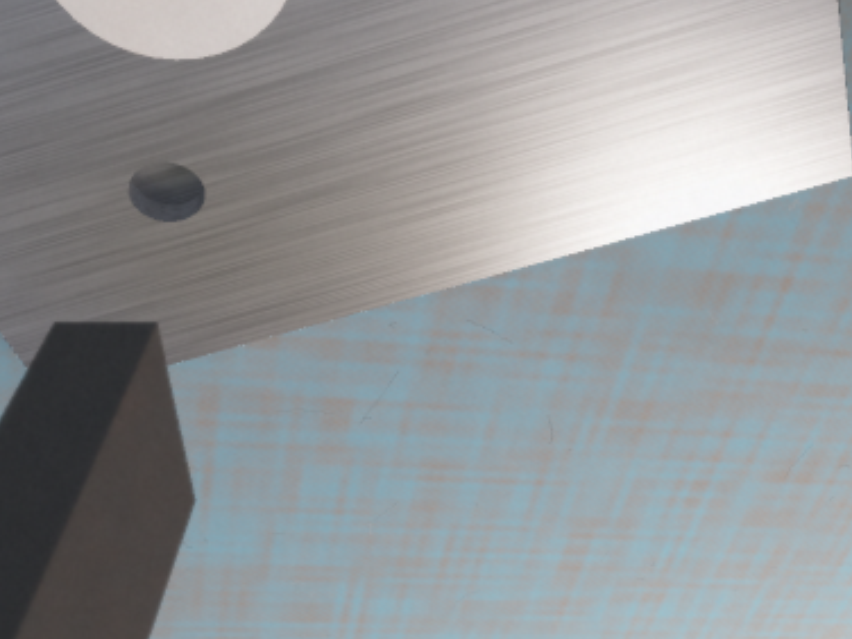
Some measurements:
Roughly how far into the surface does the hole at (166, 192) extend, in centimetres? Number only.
0.7

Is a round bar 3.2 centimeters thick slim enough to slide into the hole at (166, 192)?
Nope

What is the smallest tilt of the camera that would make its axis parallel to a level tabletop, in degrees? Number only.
47

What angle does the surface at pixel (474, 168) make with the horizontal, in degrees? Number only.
0

